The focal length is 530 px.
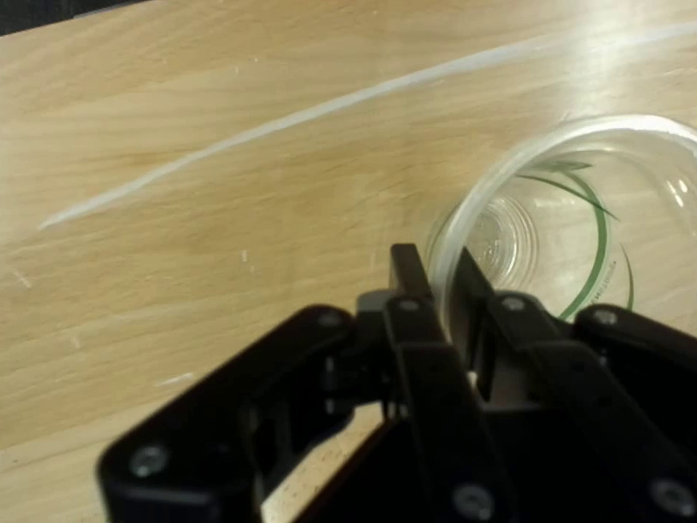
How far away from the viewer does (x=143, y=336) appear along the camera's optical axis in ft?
0.739

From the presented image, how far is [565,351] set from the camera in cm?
10.0

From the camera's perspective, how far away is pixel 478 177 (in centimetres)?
23.7

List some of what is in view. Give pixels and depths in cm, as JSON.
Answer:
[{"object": "cup", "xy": [613, 232], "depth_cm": 24.3}]

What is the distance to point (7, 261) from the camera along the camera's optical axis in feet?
0.707

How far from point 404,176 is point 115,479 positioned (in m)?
0.180

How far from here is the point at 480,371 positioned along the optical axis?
12.9 centimetres

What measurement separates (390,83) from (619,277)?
137 millimetres

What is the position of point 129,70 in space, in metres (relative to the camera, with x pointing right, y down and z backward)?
(-0.088, -0.077, -0.215)

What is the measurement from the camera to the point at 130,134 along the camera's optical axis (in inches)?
8.54

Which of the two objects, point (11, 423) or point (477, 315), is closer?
point (477, 315)

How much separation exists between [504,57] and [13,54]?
201 mm

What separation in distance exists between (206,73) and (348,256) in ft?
0.316

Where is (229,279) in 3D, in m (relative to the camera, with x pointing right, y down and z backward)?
(-0.051, 0.008, -0.227)

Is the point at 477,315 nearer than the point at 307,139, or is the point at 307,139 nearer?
the point at 477,315

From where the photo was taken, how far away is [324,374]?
0.374 ft

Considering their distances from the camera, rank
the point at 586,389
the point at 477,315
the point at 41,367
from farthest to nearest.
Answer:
1. the point at 41,367
2. the point at 477,315
3. the point at 586,389

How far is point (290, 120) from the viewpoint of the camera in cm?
22.4
